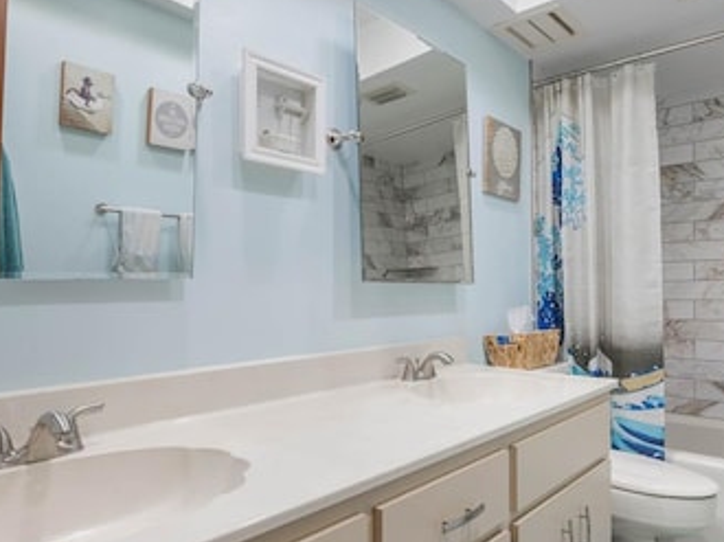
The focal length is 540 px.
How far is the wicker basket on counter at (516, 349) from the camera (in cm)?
208.6
